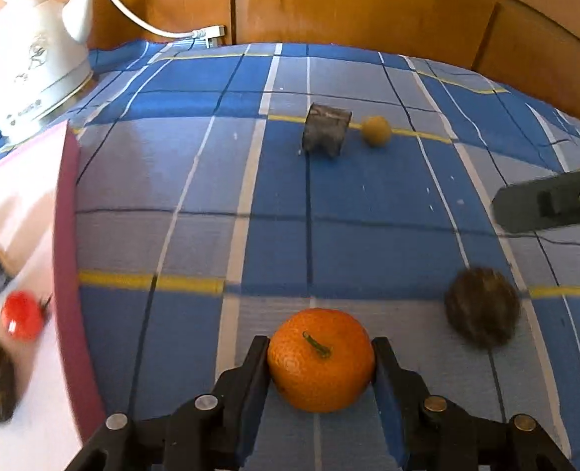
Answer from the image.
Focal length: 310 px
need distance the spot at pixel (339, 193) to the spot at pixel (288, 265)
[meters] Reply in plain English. Looks like 0.063 metres.
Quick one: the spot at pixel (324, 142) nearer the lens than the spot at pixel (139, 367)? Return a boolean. False
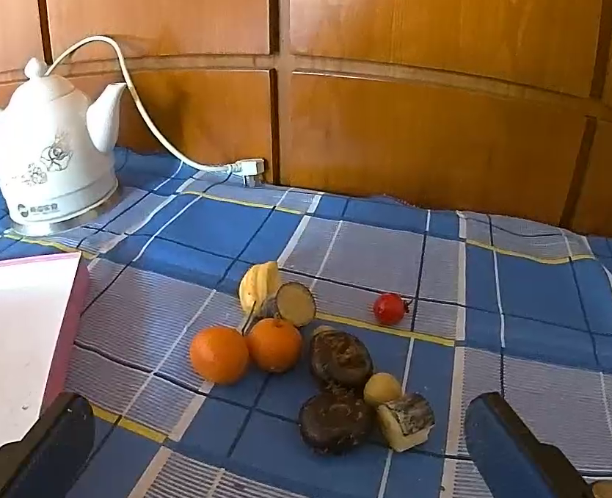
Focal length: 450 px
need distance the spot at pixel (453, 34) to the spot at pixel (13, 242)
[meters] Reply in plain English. Looks like 0.557 metres.
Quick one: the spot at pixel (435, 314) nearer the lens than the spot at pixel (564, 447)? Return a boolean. False
